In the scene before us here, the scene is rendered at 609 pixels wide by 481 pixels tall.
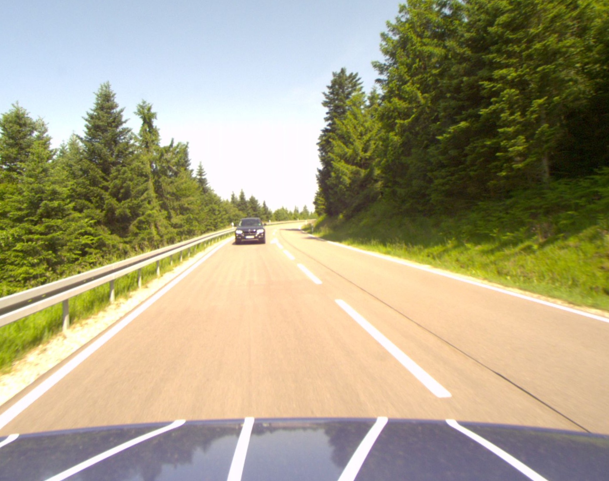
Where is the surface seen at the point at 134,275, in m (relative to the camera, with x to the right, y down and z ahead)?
(-3.97, 0.81, 8.66)

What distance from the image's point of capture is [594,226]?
38.0ft

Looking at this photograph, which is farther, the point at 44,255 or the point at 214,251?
the point at 214,251

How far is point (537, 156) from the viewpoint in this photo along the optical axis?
14162 mm

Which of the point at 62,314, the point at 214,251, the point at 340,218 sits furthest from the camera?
the point at 340,218

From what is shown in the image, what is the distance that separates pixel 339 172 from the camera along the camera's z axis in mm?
36169

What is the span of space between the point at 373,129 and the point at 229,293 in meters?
30.7

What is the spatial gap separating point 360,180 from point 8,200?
26.9 metres

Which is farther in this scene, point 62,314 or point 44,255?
point 44,255

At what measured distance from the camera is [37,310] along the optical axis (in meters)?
4.70

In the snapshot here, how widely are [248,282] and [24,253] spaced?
11.6 meters

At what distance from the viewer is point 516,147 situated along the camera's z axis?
1395 cm

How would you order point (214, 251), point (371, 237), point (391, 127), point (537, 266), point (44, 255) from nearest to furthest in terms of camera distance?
point (537, 266) → point (44, 255) → point (214, 251) → point (391, 127) → point (371, 237)

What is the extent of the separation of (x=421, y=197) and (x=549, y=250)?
33.1 feet

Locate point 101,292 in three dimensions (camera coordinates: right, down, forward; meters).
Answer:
(-3.68, 0.93, 6.65)

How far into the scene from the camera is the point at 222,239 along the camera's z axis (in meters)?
31.1

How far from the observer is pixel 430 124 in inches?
838

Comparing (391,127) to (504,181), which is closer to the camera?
(504,181)

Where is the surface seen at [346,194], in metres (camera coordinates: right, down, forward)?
(3.51, -4.25, 37.25)

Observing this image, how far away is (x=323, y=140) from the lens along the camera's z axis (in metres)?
45.4

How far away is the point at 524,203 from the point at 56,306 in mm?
14443

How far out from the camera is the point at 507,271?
1180cm

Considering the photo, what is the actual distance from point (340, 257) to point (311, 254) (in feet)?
5.90
